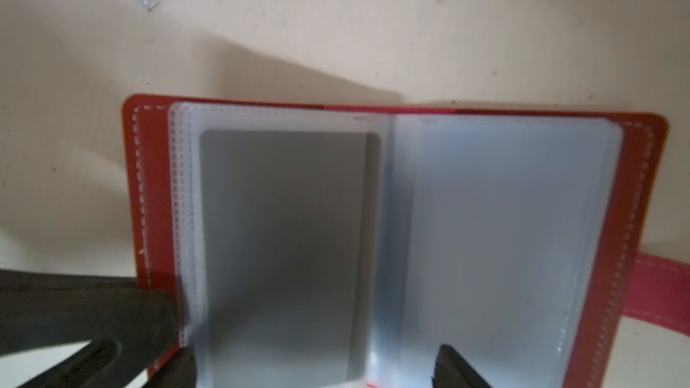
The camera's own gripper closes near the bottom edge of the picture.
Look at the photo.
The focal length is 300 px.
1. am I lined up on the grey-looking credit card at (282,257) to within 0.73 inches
No.
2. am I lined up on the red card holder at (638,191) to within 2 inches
No.
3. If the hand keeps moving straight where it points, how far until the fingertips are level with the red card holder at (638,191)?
Approximately 2.2 centimetres.
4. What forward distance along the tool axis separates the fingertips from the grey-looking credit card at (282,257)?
Approximately 1.7 centimetres.
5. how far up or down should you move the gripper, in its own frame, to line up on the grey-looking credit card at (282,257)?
Up: 2.7 centimetres.
